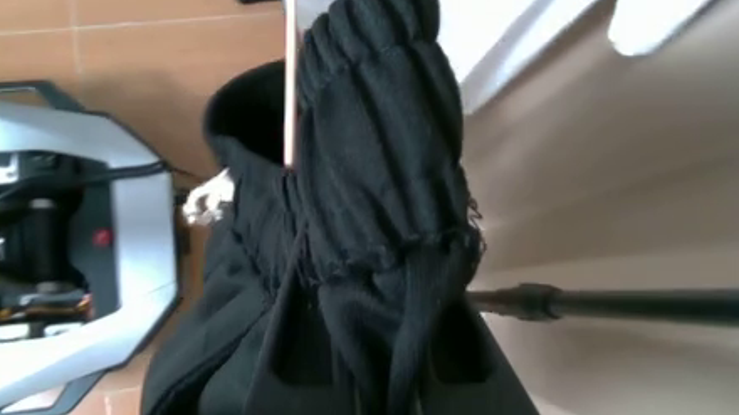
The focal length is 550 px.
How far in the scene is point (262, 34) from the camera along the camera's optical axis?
1.245m

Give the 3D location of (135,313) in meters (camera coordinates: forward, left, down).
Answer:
(0.886, 0.402, 0.181)

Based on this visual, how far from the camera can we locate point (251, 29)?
1.240 m

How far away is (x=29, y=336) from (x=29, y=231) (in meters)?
0.190

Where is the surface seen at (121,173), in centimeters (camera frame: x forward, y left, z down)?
(91.7, 43.6, -5.9)

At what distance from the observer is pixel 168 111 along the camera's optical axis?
1177 mm

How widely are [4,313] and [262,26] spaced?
0.809 meters

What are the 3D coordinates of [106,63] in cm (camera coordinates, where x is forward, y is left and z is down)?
(116.0, 58.2, -32.0)

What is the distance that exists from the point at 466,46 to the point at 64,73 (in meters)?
0.894

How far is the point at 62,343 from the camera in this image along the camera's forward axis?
85.1 centimetres

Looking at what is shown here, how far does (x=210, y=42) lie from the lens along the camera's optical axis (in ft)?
3.991

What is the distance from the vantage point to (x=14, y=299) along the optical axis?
0.923 m

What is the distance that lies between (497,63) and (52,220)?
2.527ft

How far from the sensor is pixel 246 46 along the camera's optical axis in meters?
1.233

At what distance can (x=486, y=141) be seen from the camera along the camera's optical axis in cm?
114.4

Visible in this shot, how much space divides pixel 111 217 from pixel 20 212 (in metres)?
0.162

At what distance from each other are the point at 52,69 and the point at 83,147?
0.352 m

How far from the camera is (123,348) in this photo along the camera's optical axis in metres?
0.878
